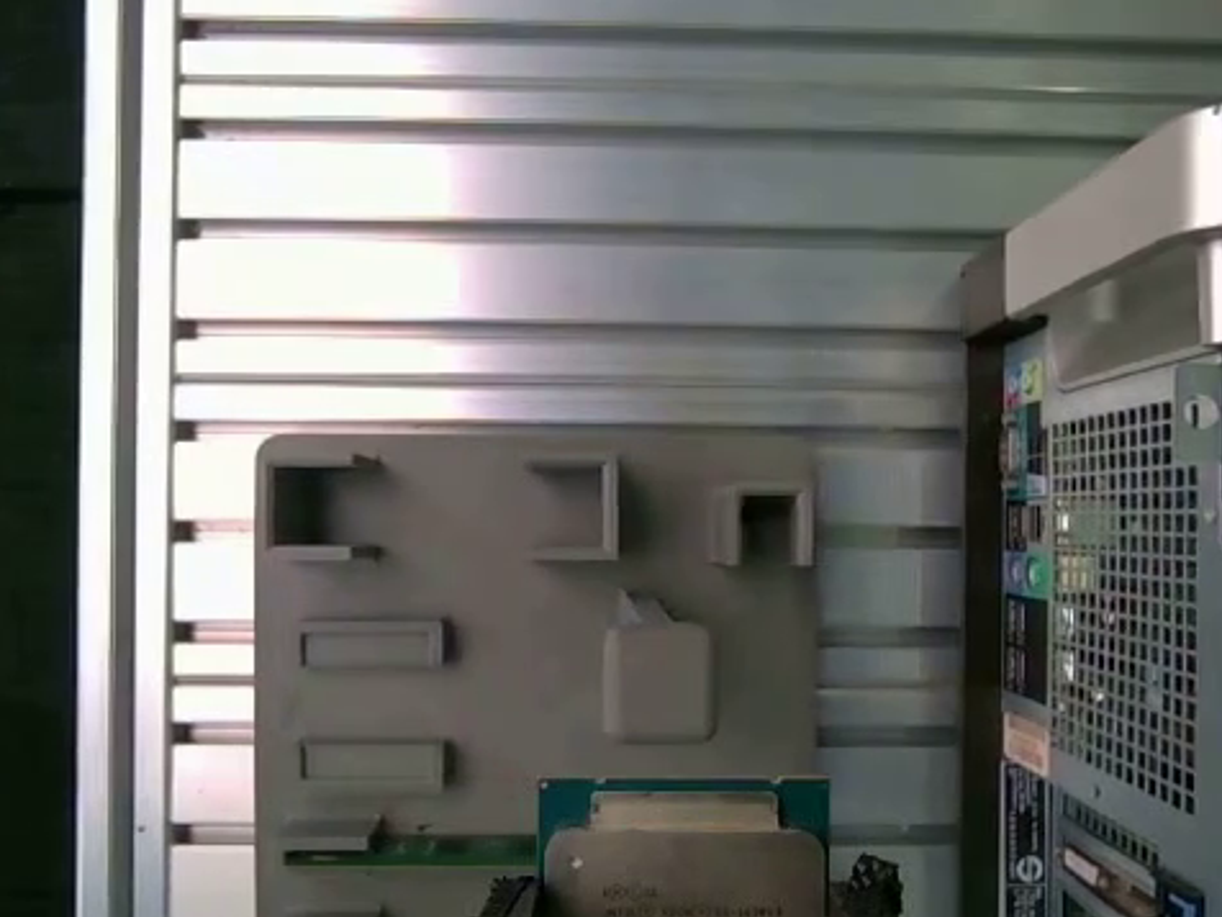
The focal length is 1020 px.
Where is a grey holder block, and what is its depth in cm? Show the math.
Pixel: (761, 520)
Edges: (712, 525), (815, 525)
Span in the image = 815 − 712 = 103 px
Actual span ≈ 3.6 cm
Depth = focal length × actual span / span in the image = 1020 × 3.6 / 103 = 35.7 cm
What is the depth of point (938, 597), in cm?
40.7
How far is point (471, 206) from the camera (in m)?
0.402
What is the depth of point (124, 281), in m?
0.400
